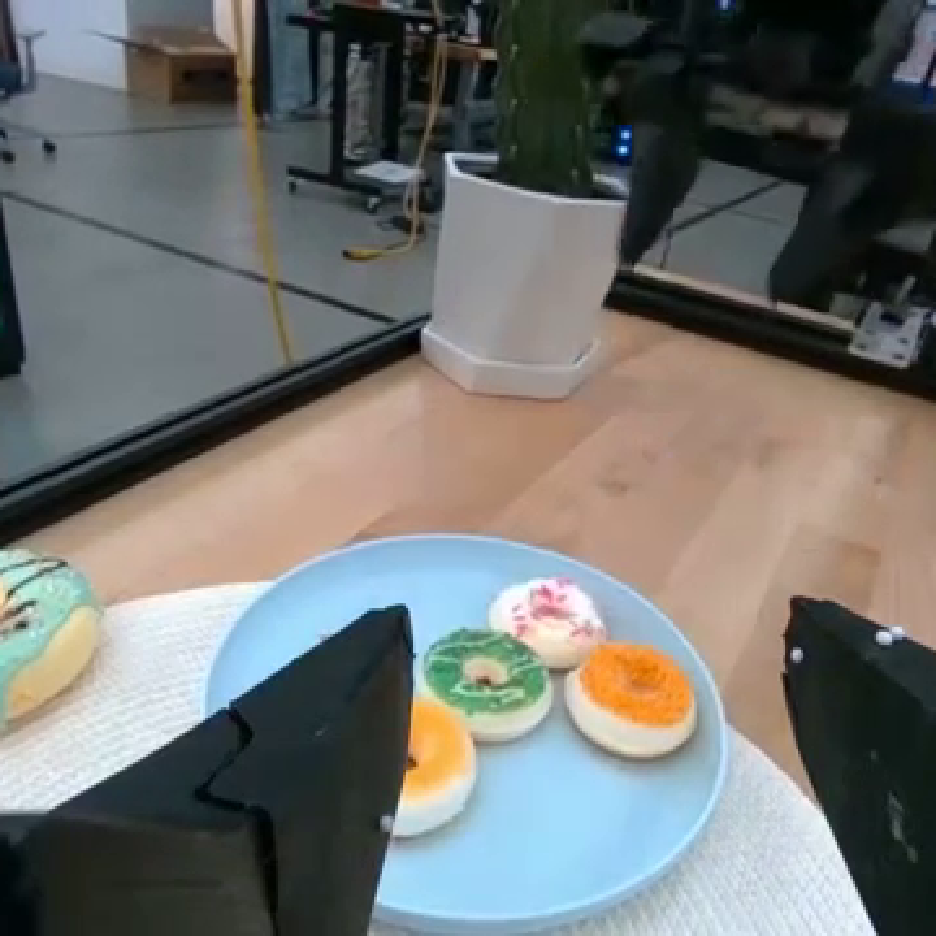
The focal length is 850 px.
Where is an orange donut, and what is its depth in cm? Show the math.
Pixel: (630, 700)
Endpoints: (568, 699), (692, 699)
Span in pixels = 692 − 568 = 124 px
True span ≈ 4.7 cm
Depth = focal length × true span ÷ span in pixels = 850 × 4.7 ÷ 124 = 32.2 cm
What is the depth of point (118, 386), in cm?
231.1
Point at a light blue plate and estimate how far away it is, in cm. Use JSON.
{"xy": [578, 822], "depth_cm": 28.5}
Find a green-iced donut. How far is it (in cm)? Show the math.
Pixel: (487, 679)
Endpoints: (442, 638), (536, 724)
Span in pixels = √((536 − 442)² + (724 − 638)²) = 127 px
True span ≈ 4.9 cm
Depth = focal length × true span ÷ span in pixels = 850 × 4.9 ÷ 127 = 32.8 cm
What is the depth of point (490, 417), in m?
0.554
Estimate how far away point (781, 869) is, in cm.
28.0
